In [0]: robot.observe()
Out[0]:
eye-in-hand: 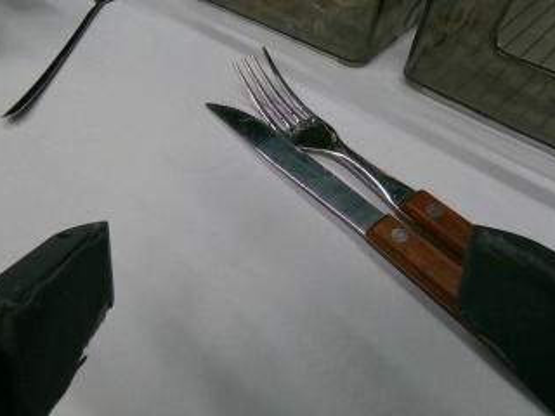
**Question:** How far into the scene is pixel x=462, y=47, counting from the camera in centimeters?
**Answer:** 17.5cm

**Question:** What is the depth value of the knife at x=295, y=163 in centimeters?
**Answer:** 16.8cm

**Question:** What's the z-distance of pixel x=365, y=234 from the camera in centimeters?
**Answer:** 14.5cm

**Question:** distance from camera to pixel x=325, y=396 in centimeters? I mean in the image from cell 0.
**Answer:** 11.3cm

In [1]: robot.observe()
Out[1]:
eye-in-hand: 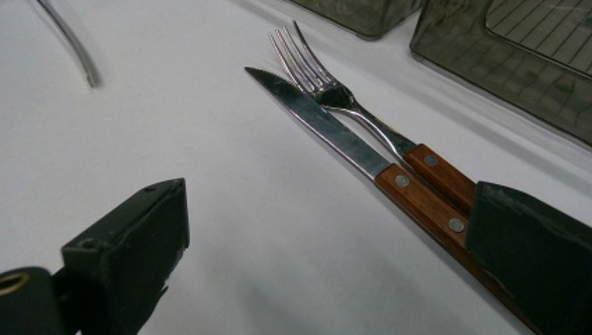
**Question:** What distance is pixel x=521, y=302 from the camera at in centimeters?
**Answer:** 7.0cm

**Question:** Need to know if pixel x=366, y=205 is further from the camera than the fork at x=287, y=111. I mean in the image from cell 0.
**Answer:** No

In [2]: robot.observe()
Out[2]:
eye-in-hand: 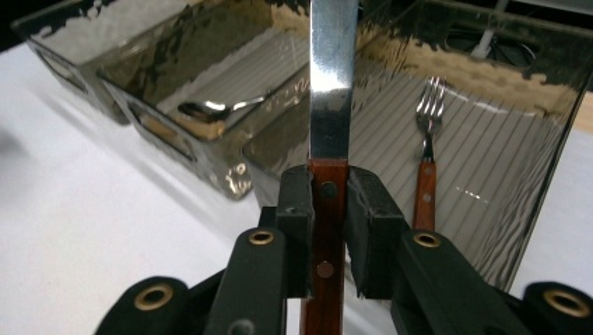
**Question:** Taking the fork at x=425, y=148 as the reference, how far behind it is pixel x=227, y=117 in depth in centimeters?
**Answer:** 5.0cm

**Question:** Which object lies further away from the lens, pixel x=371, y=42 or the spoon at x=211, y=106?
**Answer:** The spoon at x=211, y=106

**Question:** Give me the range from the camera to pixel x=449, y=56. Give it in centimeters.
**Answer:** 31.9cm

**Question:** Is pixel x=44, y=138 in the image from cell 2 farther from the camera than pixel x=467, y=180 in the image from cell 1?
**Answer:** Yes

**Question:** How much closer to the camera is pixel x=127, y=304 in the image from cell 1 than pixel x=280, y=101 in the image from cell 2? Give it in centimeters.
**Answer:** 17.2cm

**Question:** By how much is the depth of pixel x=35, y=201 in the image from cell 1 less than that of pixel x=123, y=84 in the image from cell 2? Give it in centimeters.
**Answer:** 16.4cm

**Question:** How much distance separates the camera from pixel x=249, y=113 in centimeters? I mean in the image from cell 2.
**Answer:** 21.2cm

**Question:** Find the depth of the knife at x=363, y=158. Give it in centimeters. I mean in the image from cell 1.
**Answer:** 14.5cm

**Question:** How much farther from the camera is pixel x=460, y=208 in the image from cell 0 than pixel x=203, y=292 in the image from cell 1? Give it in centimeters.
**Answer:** 4.6cm

